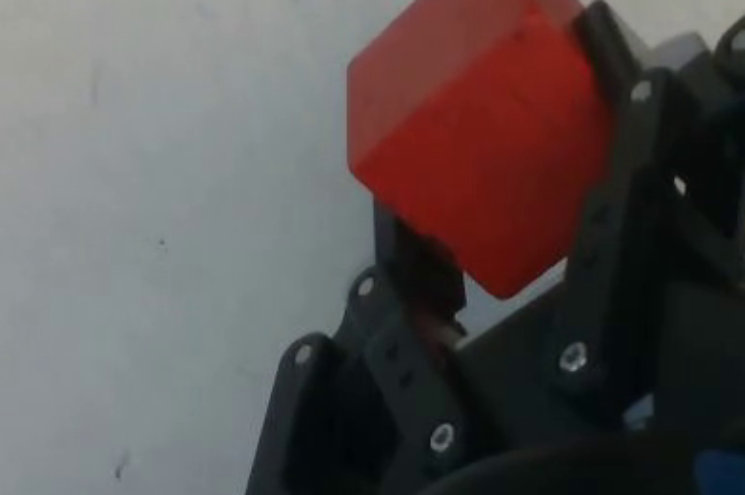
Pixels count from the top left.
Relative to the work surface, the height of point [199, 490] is 0.0 centimetres.
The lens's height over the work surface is 38.1 centimetres.
